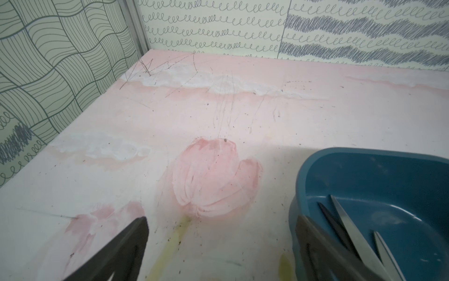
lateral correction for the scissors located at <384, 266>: 141 mm to the right.
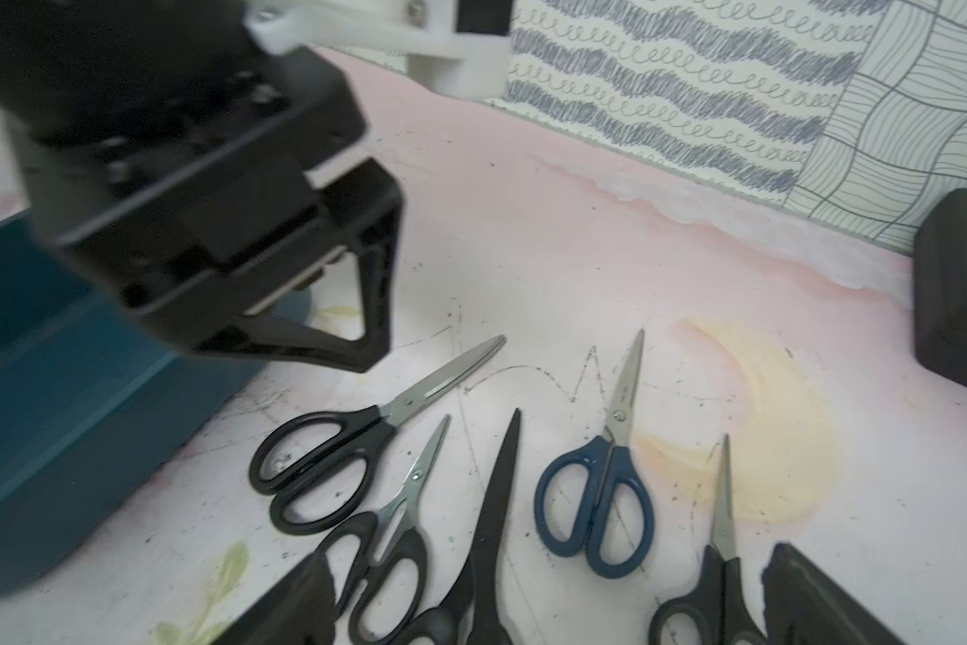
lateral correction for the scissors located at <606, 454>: 36 mm to the right.
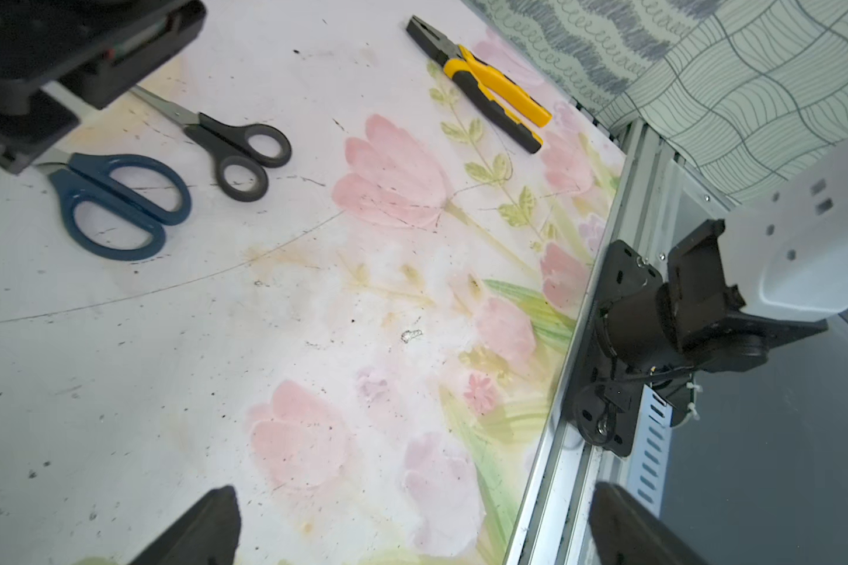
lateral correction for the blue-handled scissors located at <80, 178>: 200 mm to the left.
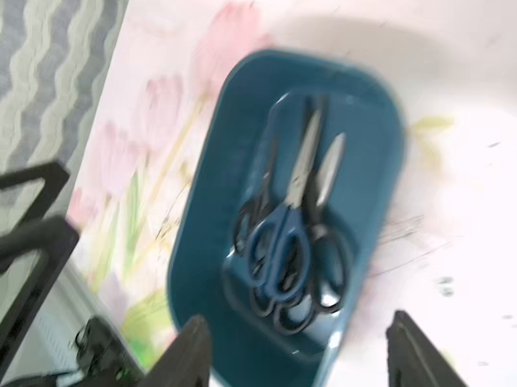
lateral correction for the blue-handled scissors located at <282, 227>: 14 mm to the left.
